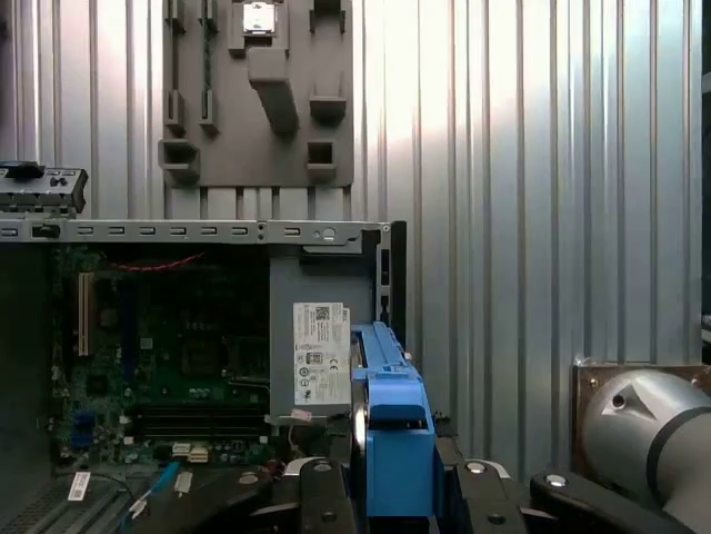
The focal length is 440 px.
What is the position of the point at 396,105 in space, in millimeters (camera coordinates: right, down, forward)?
(46, -188, 493)

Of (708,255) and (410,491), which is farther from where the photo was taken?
(708,255)

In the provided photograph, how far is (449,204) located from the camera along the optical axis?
0.50 meters

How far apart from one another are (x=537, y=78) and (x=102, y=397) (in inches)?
23.49

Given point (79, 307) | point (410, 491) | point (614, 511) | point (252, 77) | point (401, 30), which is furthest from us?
point (401, 30)

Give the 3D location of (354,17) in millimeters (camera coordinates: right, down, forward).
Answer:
(-1, -287, 491)

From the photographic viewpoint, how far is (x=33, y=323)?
436 millimetres

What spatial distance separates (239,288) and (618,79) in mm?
495

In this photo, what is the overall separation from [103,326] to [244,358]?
15.4 cm

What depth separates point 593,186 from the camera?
0.50m

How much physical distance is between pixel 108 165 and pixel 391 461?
48.6cm

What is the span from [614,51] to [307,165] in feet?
1.24

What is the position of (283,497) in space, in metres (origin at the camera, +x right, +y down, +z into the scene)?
(-0.017, 0.054, 0.105)

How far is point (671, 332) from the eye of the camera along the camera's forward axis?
51.1 cm

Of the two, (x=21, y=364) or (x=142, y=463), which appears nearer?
(x=21, y=364)

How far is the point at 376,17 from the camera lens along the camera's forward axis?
491mm

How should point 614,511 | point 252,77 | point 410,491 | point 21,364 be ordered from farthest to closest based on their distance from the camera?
point 21,364
point 252,77
point 410,491
point 614,511

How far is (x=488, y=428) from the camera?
502mm

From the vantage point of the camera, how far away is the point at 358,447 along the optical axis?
0.13 m

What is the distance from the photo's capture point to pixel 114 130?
482 millimetres

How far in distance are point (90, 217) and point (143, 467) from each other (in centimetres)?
27.9

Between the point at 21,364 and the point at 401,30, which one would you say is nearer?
the point at 21,364

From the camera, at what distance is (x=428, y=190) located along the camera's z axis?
0.49 m
